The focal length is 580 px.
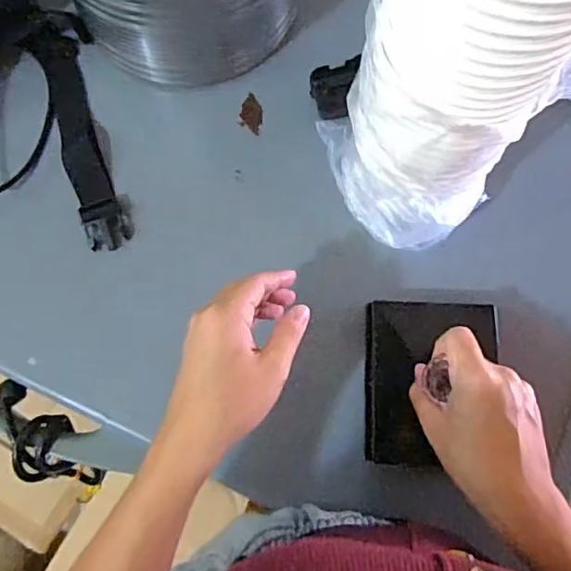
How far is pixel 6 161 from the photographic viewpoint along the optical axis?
53.8 cm

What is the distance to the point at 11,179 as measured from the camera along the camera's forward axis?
53.5cm

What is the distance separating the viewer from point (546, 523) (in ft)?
1.201

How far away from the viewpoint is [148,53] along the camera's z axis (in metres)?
0.540

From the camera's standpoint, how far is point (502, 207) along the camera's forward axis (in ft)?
1.750

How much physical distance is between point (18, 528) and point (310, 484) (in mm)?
605

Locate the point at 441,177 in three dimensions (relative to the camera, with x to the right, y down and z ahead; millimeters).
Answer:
(112, -80, 407)

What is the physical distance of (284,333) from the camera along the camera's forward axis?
0.382 metres

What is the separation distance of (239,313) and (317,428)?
17.9cm

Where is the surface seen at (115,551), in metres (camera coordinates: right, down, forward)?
(-0.093, 0.141, 0.334)

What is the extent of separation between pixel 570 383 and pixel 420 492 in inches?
6.02

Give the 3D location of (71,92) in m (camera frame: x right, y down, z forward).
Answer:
(-0.211, -0.194, 0.551)

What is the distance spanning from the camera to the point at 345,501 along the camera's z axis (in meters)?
0.494

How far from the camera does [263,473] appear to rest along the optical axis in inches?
19.77

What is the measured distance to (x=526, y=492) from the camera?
1.225 feet
